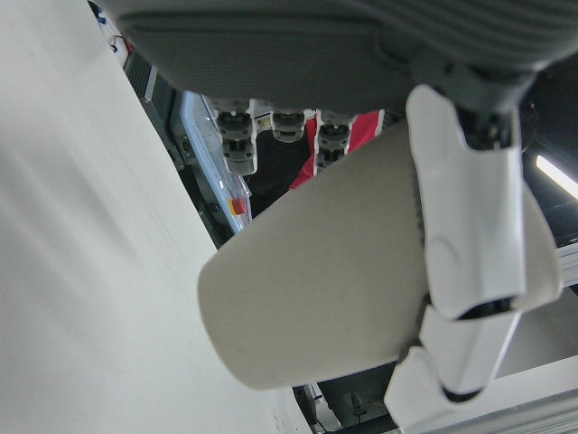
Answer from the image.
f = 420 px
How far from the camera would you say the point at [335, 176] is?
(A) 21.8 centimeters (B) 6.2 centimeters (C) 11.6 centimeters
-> (C)
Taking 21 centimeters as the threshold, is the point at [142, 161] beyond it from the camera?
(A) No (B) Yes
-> (B)
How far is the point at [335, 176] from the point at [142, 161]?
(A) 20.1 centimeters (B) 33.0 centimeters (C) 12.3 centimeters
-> (B)
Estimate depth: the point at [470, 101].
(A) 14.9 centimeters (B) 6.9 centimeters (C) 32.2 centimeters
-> (B)
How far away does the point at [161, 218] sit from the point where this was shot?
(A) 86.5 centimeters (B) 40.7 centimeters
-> (B)
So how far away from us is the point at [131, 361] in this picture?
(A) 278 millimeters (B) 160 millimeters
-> (A)
